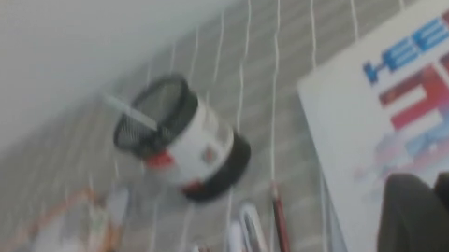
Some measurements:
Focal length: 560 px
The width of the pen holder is 79 millimetres.
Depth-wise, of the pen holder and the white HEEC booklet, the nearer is the white HEEC booklet.
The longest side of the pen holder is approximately 124 millimetres.
